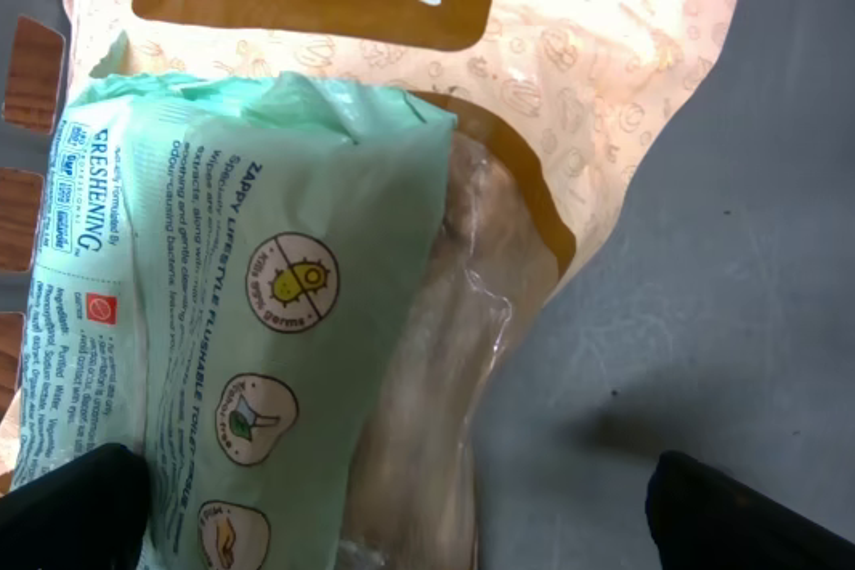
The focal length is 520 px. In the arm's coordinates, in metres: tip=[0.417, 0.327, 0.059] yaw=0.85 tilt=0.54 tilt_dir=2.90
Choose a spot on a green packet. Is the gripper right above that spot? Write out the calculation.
Green packet: pixel (241, 215)
Going straight down, the gripper lands at: (386, 474)
Error right in the picture ≈ -0.013 m
Error up in the picture ≈ 0.043 m
Picture right, in the arm's axes = (cos(yaw), sin(yaw)) = (cos(0.85), sin(0.85)) = (0.660, 0.751)
Picture up, in the arm's axes = (-sin(yaw), cos(yaw)) = (-0.751, 0.660)
Move = error right * picture right + error up * picture up = -0.013 * (0.660, 0.751) + 0.043 * (-0.751, 0.660) = (-0.041, 0.019) m
Goal = tip + move = (0.417, 0.327) + (-0.041, 0.019) = (0.376, 0.346) m
Distance to move = sqrt((-0.041)^2 + 0.019^2) = 0.045 m
Lined up (within 0.02 m)? 0.045 >= 0.02, so no
